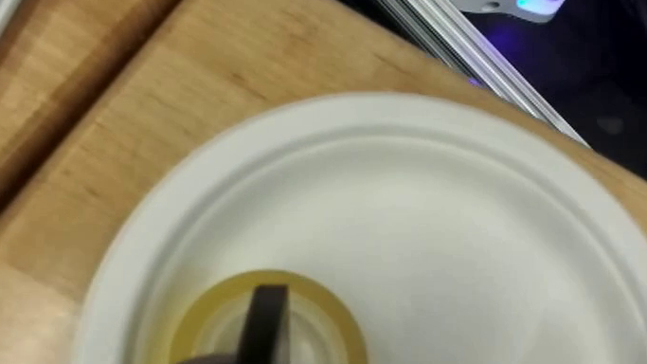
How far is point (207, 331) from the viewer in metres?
0.17

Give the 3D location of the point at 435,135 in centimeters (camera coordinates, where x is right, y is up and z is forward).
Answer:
(3.1, 1.3, 19.3)

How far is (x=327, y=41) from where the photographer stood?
0.22 m

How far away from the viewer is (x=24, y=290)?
178 millimetres

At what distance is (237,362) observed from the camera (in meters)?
0.12

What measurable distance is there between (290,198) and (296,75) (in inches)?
1.91

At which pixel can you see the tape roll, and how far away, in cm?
(354, 355), 17.2 cm

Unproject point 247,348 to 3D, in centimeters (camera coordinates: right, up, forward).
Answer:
(-1.4, -3.0, 12.4)

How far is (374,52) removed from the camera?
225 mm

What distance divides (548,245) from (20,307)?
5.48 inches

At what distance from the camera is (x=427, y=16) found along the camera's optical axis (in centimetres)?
46.5

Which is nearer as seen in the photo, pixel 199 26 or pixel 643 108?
pixel 199 26

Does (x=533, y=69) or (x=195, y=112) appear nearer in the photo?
(x=195, y=112)

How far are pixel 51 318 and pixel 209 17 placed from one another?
101 millimetres

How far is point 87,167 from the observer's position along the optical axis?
0.19 meters

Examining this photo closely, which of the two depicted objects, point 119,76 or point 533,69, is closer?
point 119,76

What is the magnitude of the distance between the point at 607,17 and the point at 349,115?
0.40 metres

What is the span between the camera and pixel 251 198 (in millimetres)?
182
